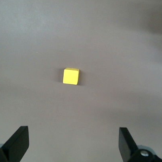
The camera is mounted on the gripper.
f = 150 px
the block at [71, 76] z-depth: 53 centimetres
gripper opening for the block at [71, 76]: 5 centimetres
